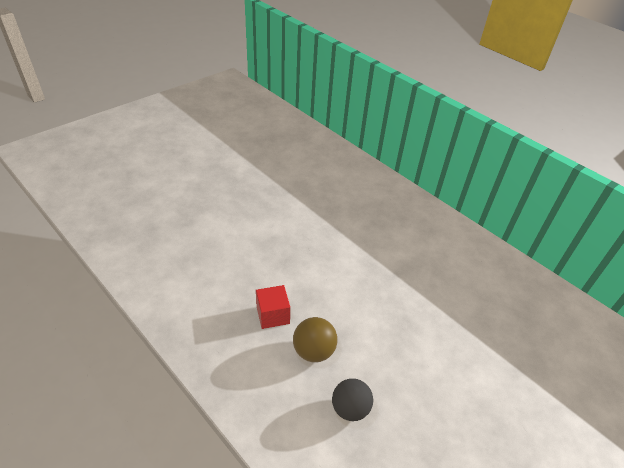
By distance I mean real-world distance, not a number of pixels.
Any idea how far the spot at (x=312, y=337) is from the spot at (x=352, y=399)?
Approx. 105 millimeters
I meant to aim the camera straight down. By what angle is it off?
Approx. 46 deg
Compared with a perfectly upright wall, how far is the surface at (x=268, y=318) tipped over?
Approx. 0 deg
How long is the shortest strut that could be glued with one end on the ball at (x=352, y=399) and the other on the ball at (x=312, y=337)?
Approx. 45 millimeters
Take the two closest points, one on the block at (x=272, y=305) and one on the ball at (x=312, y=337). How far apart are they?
Approx. 30 millimeters
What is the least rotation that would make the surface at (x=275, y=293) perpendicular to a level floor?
Approx. 90 deg
